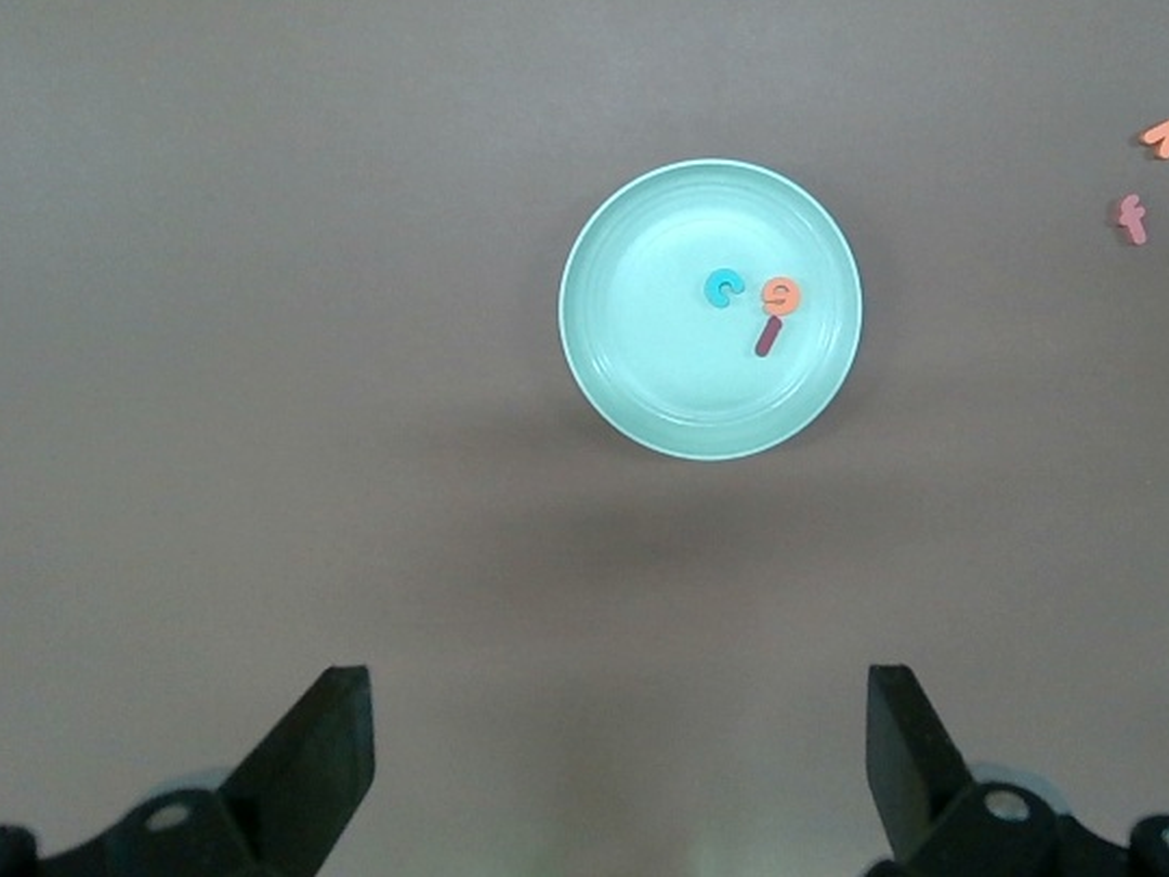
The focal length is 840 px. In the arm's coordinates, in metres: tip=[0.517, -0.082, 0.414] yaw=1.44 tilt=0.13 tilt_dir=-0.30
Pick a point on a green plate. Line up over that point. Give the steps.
Green plate: pixel (626, 380)
Spot straight below the gripper: (673, 328)
Error right in the picture ~ -0.033 m
Error up in the picture ~ -0.034 m
Picture right, in the arm's axes = (cos(yaw), sin(yaw)) = (cos(1.44), sin(1.44)) = (0.130, 0.991)
Picture up, in the arm's axes = (-sin(yaw), cos(yaw)) = (-0.991, 0.130)
Move = error right * picture right + error up * picture up = -0.033 * (0.130, 0.991) + (-0.034) * (-0.991, 0.130) = (0.029, -0.037) m
Goal = tip + move = (0.517, -0.082) + (0.029, -0.037) = (0.546, -0.119) m
Distance to move = sqrt(0.029**2 + (-0.037)**2) = 0.047 m
Already lined up (within 0.02 m)? 0.047 >= 0.02, so no
